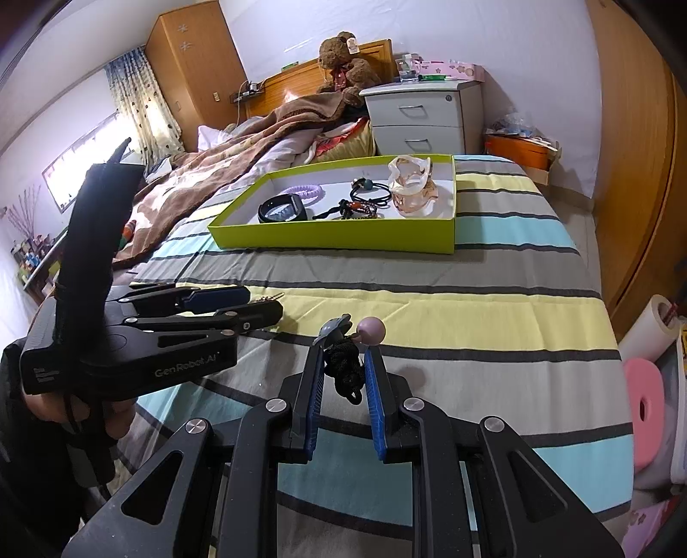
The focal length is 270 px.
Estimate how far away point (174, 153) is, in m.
2.083
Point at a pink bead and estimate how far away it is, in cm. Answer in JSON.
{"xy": [370, 330], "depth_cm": 12.6}
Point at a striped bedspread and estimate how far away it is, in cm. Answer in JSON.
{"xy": [502, 326], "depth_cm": 14.5}
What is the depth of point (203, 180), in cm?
91.6
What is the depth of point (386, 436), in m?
0.068
